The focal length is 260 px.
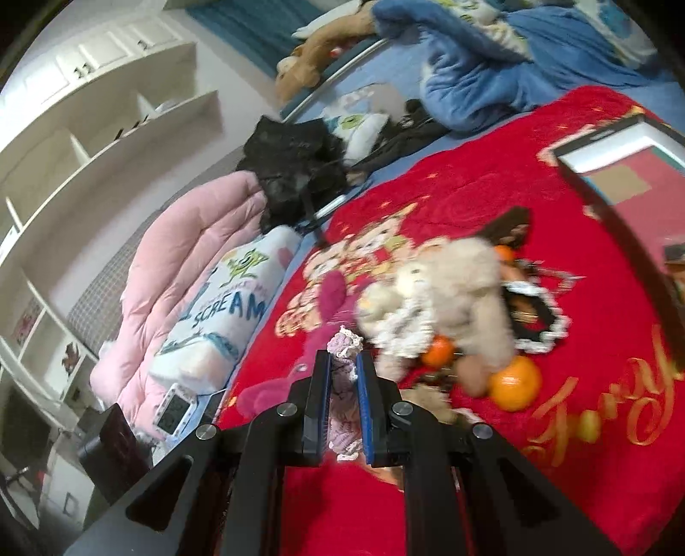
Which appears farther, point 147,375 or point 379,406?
point 147,375

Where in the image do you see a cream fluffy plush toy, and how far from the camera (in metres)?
(453, 295), 0.177 metres

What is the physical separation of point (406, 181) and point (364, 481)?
1.988ft

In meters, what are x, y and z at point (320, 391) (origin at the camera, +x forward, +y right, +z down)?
(0.093, -0.008, 0.037)

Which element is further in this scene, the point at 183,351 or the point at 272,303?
the point at 272,303

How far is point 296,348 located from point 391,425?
0.345 metres

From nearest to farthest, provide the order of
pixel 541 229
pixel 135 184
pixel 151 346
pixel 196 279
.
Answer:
pixel 541 229 → pixel 151 346 → pixel 196 279 → pixel 135 184

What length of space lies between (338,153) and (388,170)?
1.093 ft

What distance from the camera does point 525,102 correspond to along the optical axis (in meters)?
0.432

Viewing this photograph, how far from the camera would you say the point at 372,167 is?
3.090 ft

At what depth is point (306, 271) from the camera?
0.619 meters

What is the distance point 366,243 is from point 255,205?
31.50 inches

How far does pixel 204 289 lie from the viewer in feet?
2.754

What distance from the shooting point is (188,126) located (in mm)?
1265

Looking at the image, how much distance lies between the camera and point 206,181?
1.239 meters

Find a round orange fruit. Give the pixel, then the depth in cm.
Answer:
[513,382], 14.2 cm

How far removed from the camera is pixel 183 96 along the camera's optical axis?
3.804ft

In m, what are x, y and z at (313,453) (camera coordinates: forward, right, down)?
(0.066, -0.008, 0.048)

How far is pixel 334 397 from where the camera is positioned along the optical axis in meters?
0.115
